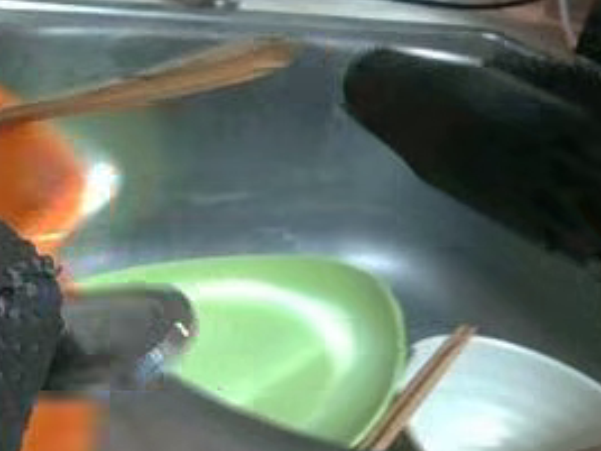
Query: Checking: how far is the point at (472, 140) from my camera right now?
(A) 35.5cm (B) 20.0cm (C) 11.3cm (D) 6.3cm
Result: (B) 20.0cm
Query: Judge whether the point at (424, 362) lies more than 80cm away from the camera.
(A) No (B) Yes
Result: (A) No
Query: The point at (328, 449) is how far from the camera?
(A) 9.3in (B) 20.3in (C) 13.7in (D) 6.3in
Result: (A) 9.3in
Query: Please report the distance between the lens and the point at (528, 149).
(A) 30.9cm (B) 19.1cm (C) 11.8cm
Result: (B) 19.1cm
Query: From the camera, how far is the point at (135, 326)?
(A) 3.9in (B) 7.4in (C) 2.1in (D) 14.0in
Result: (A) 3.9in
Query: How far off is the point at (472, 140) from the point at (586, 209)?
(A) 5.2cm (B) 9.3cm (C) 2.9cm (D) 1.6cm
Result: (C) 2.9cm
